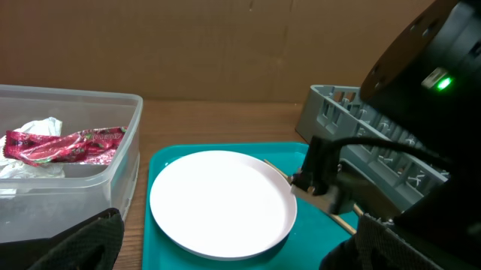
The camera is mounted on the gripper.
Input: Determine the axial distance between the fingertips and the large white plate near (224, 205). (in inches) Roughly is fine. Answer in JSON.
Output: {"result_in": 7}
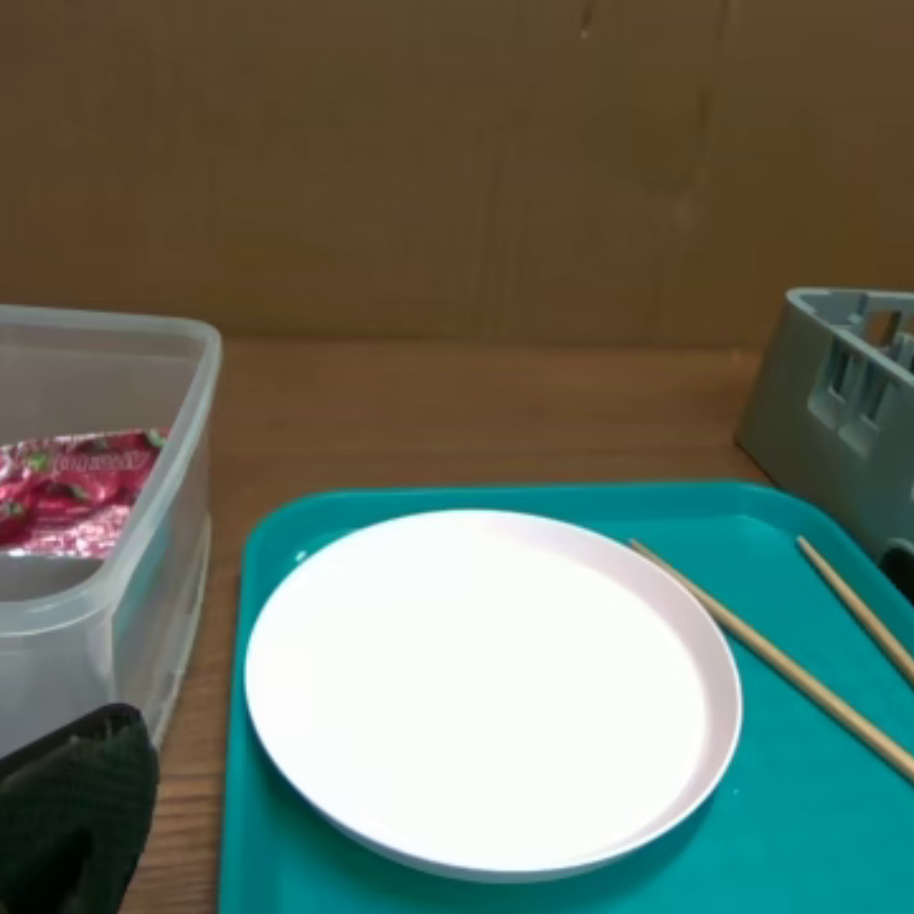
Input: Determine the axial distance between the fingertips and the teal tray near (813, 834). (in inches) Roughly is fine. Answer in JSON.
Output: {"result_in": 5}
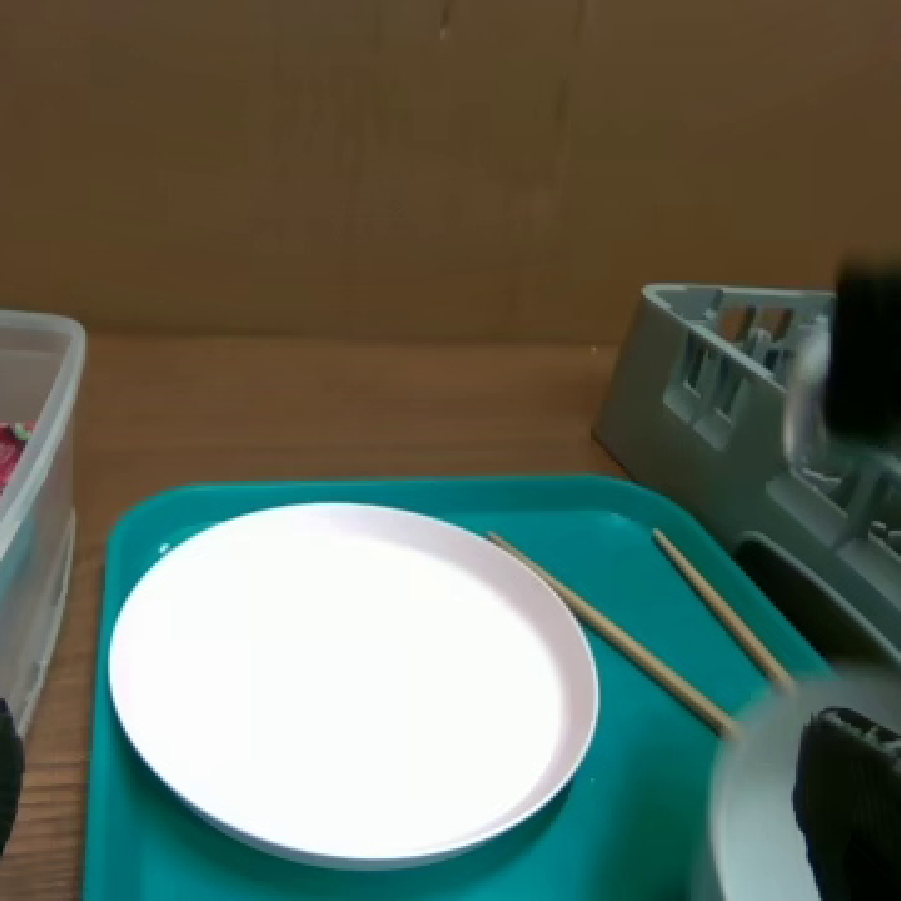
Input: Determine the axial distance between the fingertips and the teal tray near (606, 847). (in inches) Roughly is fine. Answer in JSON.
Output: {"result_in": 5}
